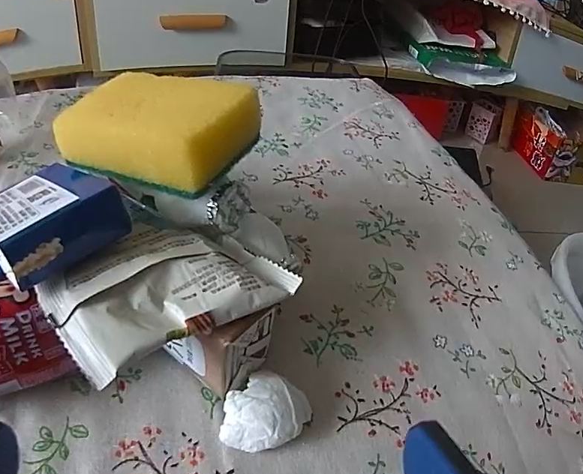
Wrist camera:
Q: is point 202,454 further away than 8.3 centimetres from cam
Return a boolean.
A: true
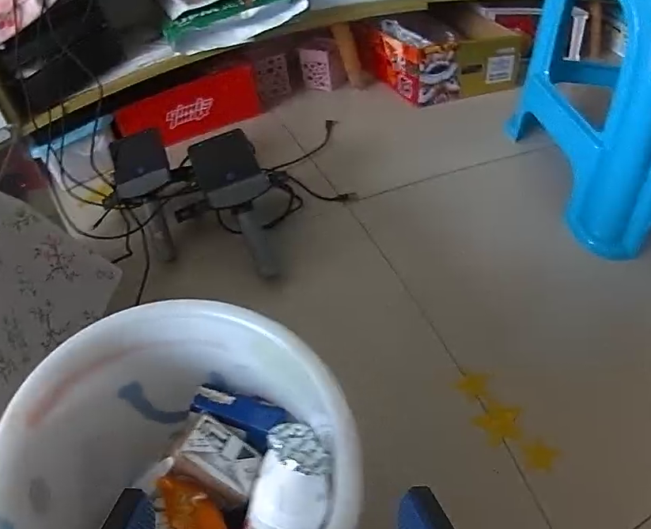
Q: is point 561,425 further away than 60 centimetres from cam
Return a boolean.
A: false
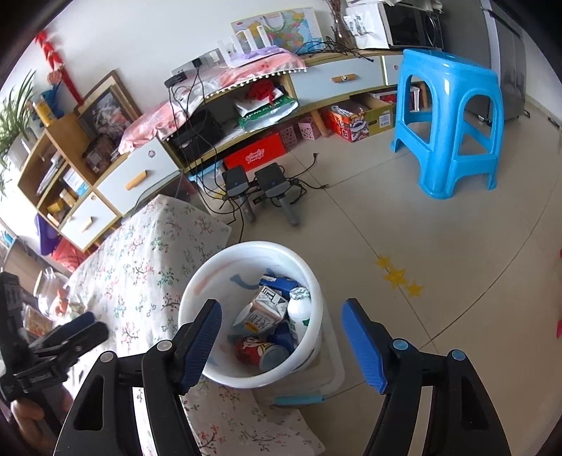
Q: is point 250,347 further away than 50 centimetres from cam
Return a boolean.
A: false
